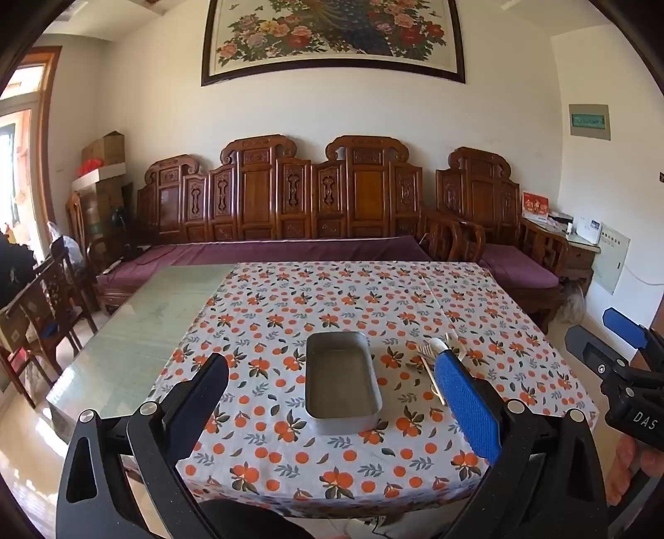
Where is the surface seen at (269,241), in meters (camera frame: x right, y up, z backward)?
(-0.384, 0.249, -1.536)

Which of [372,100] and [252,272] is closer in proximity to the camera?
[252,272]

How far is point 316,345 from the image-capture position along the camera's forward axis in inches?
20.97

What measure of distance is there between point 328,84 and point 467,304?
1514mm

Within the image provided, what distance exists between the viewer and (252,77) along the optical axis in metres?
1.235

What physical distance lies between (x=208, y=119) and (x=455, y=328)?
1.882 meters

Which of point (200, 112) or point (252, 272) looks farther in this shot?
point (200, 112)

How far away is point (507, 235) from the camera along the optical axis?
4.943 feet

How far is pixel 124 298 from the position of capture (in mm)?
1109

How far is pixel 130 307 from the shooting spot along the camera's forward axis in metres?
0.689

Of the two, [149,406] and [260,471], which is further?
[260,471]

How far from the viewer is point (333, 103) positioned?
1334 millimetres

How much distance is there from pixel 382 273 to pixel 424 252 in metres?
0.611

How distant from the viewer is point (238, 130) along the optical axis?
1410 mm

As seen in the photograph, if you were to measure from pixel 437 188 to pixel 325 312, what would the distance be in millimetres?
1272

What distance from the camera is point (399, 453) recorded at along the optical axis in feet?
1.080

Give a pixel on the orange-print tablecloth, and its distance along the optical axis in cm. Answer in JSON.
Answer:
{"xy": [291, 299], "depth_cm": 74.5}

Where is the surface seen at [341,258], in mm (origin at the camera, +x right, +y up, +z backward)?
(49, 119, -1276)

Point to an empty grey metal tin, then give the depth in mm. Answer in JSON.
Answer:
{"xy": [342, 379], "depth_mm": 477}
